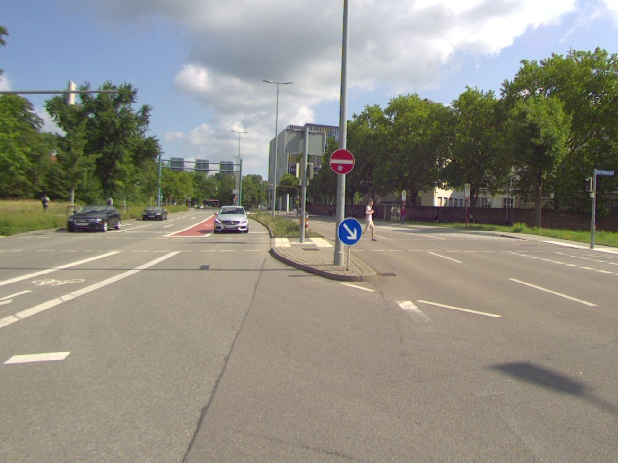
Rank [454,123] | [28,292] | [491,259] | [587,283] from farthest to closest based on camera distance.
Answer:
1. [454,123]
2. [491,259]
3. [587,283]
4. [28,292]

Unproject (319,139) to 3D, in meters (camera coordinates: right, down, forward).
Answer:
(0.46, -3.69, 19.37)

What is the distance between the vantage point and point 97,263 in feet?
40.5

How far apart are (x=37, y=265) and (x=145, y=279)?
3.91 m

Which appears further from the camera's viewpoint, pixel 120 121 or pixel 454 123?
pixel 120 121

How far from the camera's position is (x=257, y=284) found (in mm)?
9149

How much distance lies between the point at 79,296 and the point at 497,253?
41.1 ft

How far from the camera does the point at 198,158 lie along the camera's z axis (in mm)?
66348

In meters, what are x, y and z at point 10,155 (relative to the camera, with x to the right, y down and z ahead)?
(-19.17, -4.77, 32.24)

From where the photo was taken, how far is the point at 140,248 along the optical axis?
16.7 meters

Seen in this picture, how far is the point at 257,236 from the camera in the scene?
22.8 m

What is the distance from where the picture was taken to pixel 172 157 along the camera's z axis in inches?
2583

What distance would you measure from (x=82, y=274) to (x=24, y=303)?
3.05m

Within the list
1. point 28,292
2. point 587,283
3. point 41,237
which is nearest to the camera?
point 28,292

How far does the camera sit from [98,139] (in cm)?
7173

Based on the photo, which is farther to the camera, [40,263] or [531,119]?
[531,119]

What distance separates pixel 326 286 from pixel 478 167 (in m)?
48.9

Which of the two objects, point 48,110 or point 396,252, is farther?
point 48,110

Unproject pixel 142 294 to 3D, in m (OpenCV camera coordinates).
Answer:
(-2.75, 1.00, 8.22)

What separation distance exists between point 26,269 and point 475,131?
167 feet

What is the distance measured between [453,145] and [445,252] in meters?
50.0

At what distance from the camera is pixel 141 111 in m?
75.6

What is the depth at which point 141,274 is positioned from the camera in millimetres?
10619
